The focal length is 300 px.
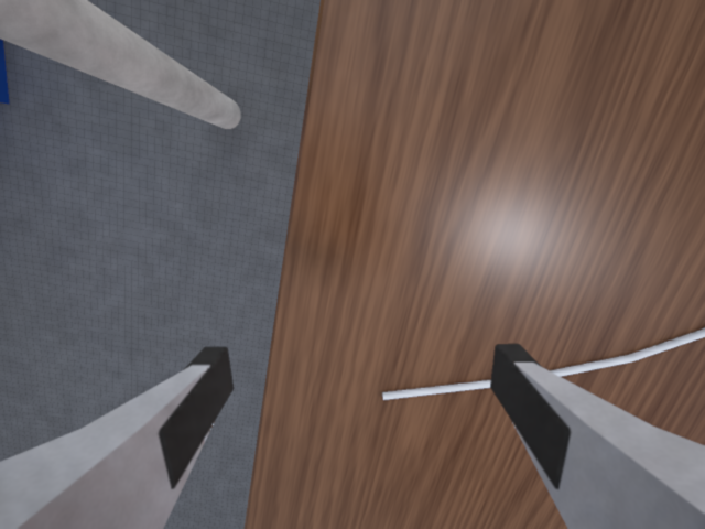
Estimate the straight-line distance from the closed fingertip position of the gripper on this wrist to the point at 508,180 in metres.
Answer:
0.122

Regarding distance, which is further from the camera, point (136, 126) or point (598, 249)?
point (136, 126)

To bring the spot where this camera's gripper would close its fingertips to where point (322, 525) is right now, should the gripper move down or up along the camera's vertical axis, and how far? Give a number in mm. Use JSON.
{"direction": "down", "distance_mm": 156}

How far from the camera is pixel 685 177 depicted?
0.505 ft

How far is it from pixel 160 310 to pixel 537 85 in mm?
1293

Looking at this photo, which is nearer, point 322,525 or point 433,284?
point 433,284

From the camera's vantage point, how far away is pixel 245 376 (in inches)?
47.61

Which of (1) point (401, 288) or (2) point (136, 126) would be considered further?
(2) point (136, 126)

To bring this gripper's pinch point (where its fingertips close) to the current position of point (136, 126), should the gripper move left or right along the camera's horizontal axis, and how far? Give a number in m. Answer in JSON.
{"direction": "left", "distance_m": 0.684}

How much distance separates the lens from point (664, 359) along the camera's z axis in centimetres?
18.4

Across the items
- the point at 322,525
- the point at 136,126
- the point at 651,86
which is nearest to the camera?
the point at 651,86

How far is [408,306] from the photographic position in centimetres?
17.0

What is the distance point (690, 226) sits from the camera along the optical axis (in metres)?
0.161

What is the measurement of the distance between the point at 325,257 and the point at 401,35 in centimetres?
10.8

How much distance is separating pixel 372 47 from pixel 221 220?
101.2cm

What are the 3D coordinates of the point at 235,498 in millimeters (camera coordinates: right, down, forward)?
(-542, 1082, 1390)

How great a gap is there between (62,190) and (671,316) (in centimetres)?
143.7

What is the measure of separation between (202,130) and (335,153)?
1.005 metres

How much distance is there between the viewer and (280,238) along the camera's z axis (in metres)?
1.057

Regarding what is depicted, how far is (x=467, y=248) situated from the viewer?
162 mm

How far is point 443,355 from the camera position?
180 mm

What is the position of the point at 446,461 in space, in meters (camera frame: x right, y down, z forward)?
(0.063, 0.132, 0.202)

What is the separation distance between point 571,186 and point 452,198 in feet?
0.200

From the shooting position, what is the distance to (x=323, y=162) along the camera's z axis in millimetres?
148

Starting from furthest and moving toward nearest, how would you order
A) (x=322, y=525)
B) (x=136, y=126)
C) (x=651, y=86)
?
(x=136, y=126)
(x=322, y=525)
(x=651, y=86)

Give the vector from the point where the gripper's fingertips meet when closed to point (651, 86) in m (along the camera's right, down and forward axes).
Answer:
(0.138, -0.115, 0.050)

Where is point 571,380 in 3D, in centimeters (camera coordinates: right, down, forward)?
(13.6, 7.2, 18.7)
